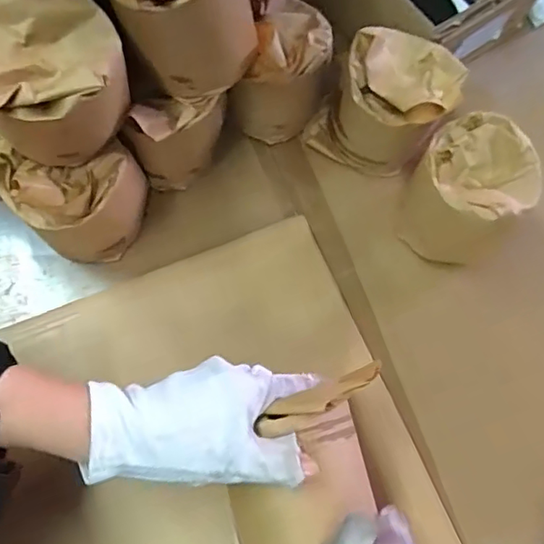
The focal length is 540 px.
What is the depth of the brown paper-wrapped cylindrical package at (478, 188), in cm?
45.4
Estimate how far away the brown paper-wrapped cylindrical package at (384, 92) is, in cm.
46.8
